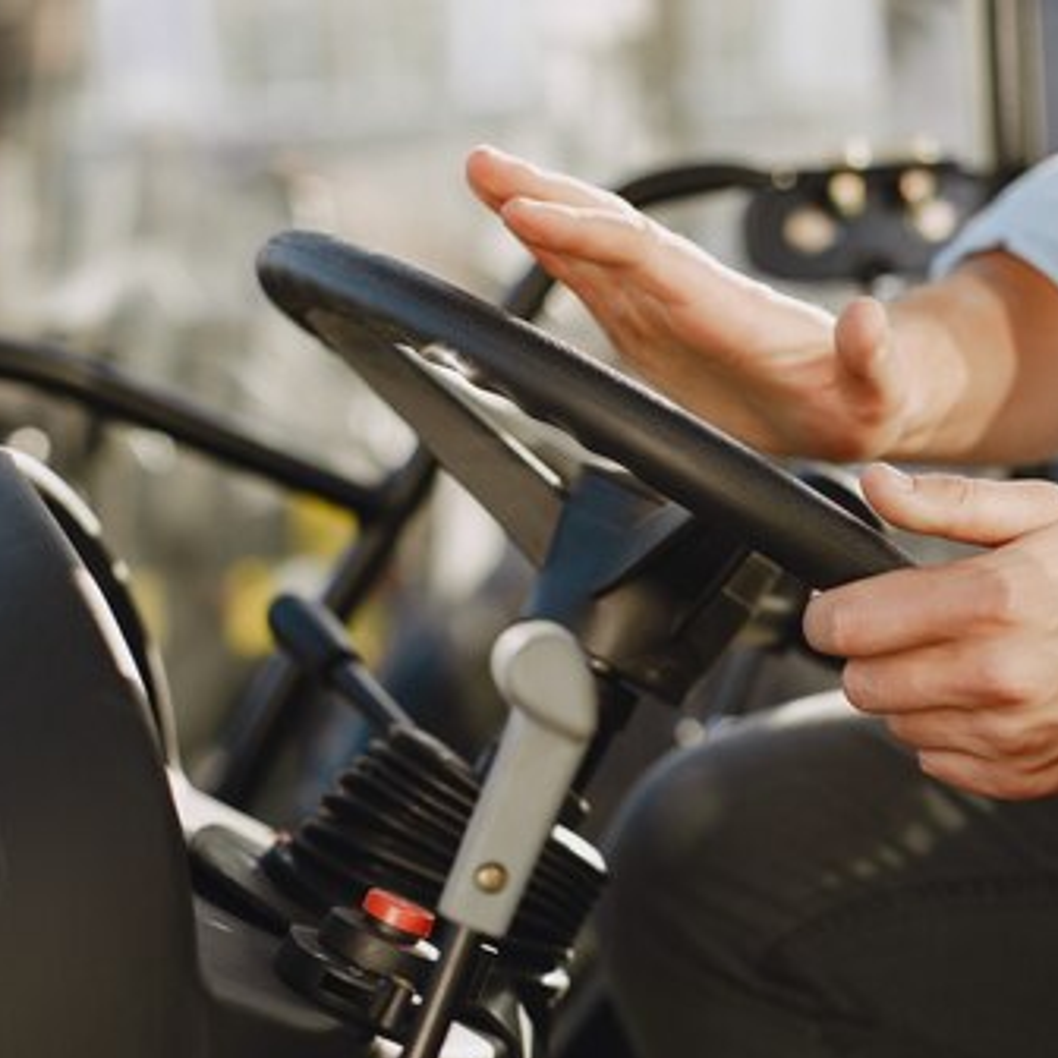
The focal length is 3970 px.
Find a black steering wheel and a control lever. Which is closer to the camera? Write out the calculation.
Black steering wheel: at (558, 398), depth ≈ 154.2 cm
Control lever: at (332, 659), depth ≈ 190.8 cm
Depths: 154.2 < 190.8
Closer: black steering wheel
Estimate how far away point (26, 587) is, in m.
1.571
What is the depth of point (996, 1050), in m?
1.923
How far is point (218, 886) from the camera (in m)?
1.677
